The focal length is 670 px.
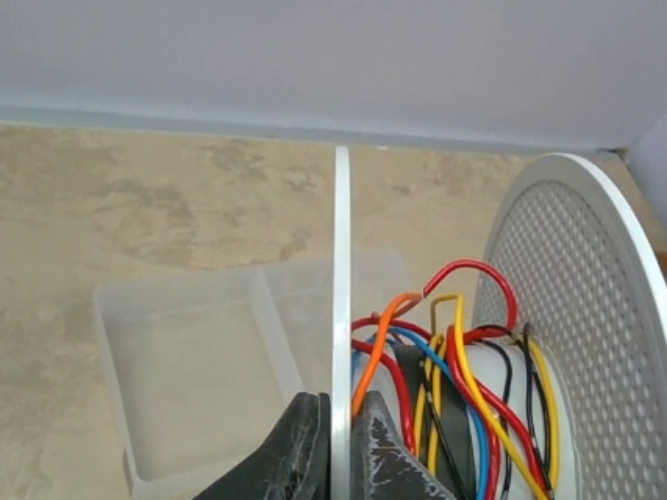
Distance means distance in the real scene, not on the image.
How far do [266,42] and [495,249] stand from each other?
577 millimetres

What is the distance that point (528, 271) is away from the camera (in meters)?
0.19

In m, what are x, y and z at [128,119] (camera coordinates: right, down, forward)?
(-0.221, -0.140, 0.756)

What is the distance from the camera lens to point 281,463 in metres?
0.10

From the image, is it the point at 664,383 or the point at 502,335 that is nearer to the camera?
the point at 664,383

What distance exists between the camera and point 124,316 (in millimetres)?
605

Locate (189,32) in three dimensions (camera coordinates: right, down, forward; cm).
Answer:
(-14.4, -21.9, 70.6)

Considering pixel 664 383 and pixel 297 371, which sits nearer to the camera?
pixel 664 383

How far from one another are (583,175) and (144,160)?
24.46 inches

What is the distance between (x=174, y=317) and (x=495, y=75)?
0.50m

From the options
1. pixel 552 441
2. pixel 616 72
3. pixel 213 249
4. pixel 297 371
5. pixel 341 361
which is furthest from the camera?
pixel 616 72

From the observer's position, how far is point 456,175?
2.827ft

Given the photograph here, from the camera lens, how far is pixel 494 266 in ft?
0.72

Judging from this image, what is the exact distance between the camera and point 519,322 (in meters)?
0.19

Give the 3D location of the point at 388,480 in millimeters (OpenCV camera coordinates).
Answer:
(8, 32, 90)

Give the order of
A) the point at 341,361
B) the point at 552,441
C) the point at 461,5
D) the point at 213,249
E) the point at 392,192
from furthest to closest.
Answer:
the point at 392,192 > the point at 461,5 > the point at 213,249 > the point at 552,441 > the point at 341,361

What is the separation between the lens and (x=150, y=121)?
764 millimetres

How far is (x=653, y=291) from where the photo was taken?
128mm

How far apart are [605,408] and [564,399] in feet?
0.07

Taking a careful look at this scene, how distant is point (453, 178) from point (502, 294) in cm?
66.9

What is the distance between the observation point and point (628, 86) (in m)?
0.92

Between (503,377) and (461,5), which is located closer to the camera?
(503,377)

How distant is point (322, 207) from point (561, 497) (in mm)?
616
